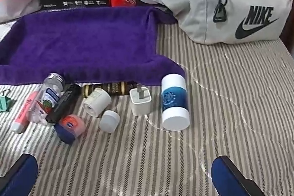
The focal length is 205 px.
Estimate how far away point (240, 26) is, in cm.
34.6
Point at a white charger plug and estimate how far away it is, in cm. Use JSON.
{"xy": [141, 101], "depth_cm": 27.1}
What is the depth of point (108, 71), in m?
0.312
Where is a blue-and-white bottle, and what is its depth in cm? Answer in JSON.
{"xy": [174, 102], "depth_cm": 25.8}
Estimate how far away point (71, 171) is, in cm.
23.5
